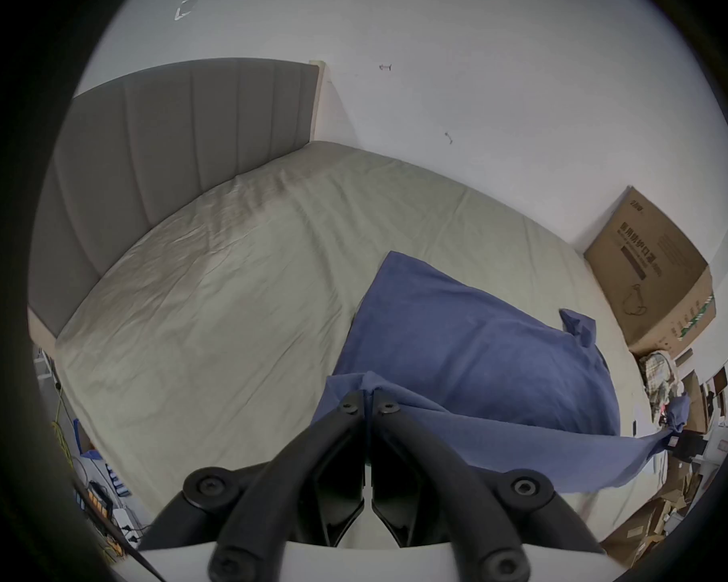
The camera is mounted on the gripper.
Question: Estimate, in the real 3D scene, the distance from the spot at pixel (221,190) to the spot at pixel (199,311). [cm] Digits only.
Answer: 37.7

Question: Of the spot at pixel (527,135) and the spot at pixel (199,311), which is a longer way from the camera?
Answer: spot at pixel (527,135)

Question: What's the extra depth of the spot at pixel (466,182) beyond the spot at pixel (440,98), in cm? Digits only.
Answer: 21.6

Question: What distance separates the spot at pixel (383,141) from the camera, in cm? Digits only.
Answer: 85.8

